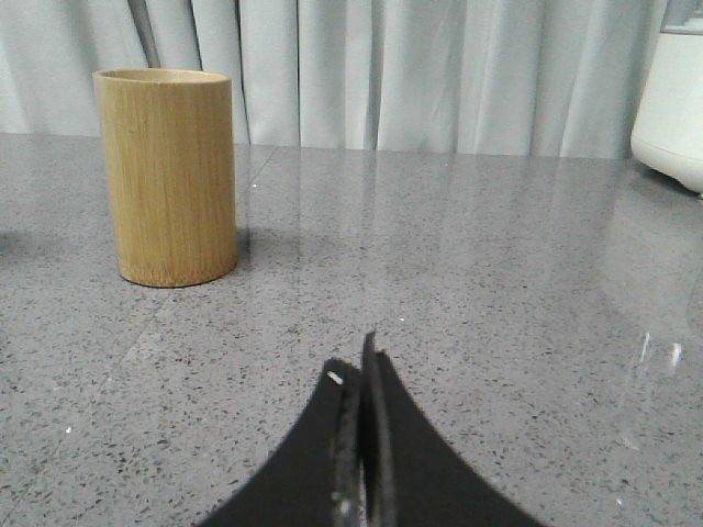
The picture puts the white appliance at pixel x=673, y=99 at a depth of 584 mm.
From the viewpoint of this photo, the spot at x=607, y=311 is 350 mm away.
The estimated distance from the spot at x=580, y=345 to the white appliance at pixel x=673, y=99 is 410 mm.
Weighing the spot at x=60, y=34 against the spot at x=580, y=345 for camera distance, the nearer is the spot at x=580, y=345.
From the lens, the spot at x=553, y=496 is about 209 mm away.
Comparing the spot at x=309, y=380 with the spot at x=577, y=110, the object at greater depth is the spot at x=577, y=110.
As far as I can tell, the spot at x=577, y=354 is 302 mm from the camera.
Between the spot at x=577, y=354 and the spot at x=309, y=380, the distance is 150 mm.
